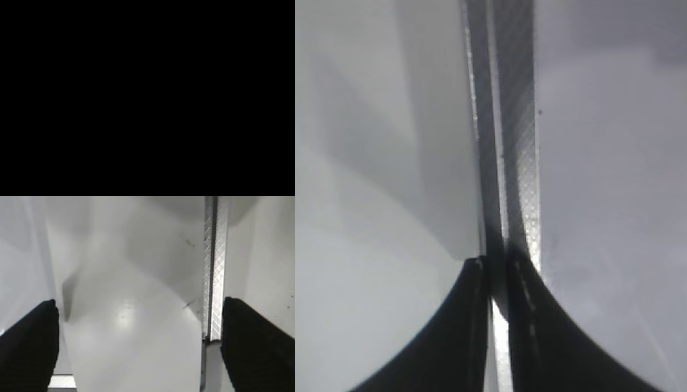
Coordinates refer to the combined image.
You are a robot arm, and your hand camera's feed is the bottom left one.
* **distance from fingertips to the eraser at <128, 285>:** 14 mm
